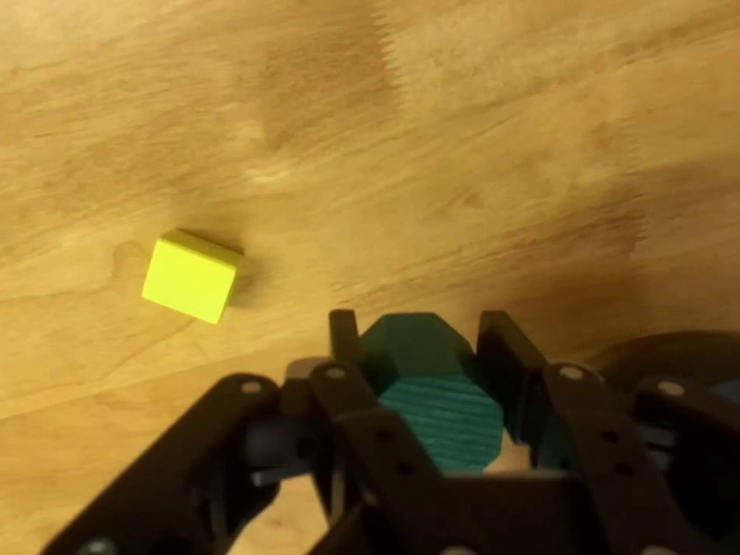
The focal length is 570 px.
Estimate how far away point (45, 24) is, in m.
0.227
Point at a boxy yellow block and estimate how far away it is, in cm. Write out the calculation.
Location: (190, 280)
Edge pixels: (151, 260), (231, 290)
Size in pixels = √((231 - 151)² + (290 - 260)²) = 85 px
Real size ≈ 3.5 cm
Distance from the camera = focal length × real size / size in pixels = 570 × 3.5 / 85 = 23.5 cm
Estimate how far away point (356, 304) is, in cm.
26.4
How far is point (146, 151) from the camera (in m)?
0.243
